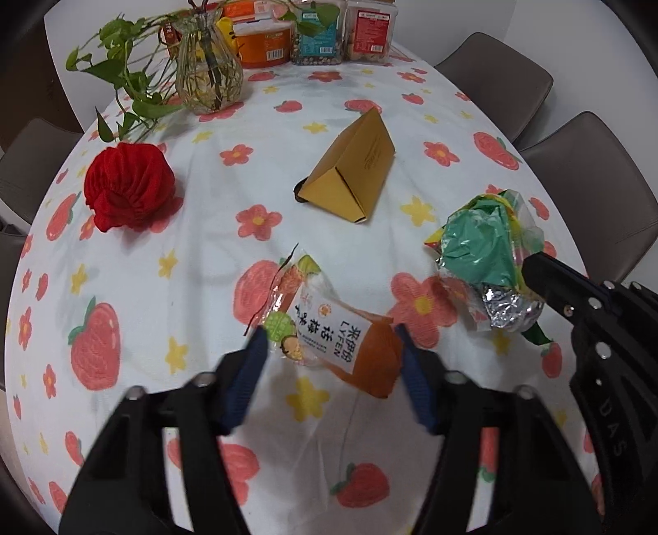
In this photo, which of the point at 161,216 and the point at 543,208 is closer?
the point at 161,216

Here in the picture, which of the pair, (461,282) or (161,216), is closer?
(461,282)

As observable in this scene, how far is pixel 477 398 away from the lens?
0.062 m

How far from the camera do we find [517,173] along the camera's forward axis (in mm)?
249

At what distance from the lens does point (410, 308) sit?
163mm

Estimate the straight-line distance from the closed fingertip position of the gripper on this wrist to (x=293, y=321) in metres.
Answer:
0.022

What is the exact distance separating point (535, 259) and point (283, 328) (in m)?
0.140

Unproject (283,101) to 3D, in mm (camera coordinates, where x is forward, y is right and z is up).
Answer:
(275, -62, 217)

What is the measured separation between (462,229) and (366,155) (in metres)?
0.094

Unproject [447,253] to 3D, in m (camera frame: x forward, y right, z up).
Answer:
(0.131, 0.066, 0.008)

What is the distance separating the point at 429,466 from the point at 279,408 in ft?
0.344

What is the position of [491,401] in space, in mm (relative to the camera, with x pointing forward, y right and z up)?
(64, 55, -46)

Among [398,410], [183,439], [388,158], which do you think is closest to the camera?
[183,439]

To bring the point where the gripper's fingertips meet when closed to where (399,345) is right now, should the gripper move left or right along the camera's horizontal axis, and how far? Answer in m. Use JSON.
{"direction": "right", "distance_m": 0.031}

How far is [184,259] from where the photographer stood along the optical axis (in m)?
0.169

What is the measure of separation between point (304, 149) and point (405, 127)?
0.425 feet

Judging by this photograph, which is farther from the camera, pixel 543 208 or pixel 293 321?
pixel 543 208

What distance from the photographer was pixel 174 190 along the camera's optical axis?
19.9 cm

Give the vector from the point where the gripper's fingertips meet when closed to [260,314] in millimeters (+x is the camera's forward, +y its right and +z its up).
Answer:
(25, -45, 5)

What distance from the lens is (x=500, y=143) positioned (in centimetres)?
27.7

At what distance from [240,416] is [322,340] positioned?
5.5 cm

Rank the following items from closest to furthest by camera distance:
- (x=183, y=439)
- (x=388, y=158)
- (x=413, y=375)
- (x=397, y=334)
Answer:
(x=183, y=439)
(x=413, y=375)
(x=397, y=334)
(x=388, y=158)

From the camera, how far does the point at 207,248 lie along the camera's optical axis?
0.174m

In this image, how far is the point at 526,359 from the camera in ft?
0.483

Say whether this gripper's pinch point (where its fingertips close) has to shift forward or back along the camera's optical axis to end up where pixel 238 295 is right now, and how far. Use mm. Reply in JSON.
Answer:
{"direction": "forward", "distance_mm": 29}

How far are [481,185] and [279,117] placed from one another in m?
0.240

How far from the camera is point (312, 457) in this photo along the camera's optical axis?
0.387 feet
